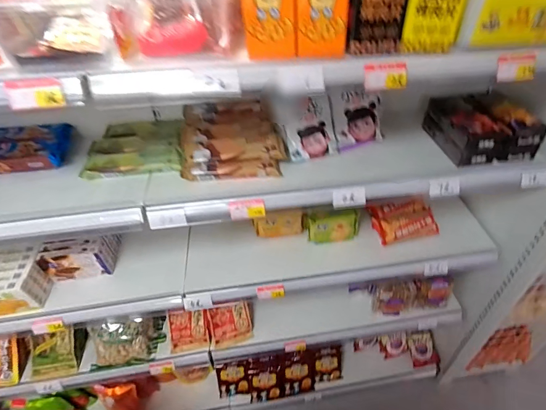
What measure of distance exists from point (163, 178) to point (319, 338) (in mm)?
830

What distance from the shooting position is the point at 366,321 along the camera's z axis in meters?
1.178

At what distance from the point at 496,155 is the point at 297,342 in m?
0.794

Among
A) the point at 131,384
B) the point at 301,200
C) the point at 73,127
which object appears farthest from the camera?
the point at 131,384

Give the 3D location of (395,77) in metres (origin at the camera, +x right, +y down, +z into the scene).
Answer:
(0.198, -0.201, 0.552)

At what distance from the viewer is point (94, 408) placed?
139.0cm

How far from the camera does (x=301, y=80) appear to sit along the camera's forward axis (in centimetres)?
54.6

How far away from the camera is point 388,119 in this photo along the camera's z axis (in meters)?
0.876

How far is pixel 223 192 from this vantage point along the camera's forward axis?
744 mm

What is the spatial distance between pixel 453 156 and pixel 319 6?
1.408 feet

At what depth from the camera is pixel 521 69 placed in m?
0.552

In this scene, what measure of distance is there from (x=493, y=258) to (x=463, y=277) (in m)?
0.130

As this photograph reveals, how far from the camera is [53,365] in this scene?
113.0 centimetres

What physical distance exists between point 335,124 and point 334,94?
6.5cm

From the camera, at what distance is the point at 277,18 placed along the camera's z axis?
52.0 cm

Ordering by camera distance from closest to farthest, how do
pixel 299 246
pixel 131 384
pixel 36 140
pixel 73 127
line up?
pixel 36 140 → pixel 73 127 → pixel 299 246 → pixel 131 384

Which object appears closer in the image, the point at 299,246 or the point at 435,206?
the point at 435,206

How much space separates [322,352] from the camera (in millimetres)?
1311

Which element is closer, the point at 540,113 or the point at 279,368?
the point at 540,113

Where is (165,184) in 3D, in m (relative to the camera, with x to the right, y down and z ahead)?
(-0.219, -0.037, 0.760)

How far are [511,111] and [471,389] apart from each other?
41.88 inches

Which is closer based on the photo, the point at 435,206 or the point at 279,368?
the point at 435,206

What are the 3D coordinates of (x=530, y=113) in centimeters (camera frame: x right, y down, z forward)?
(58.3, -20.5, 73.3)
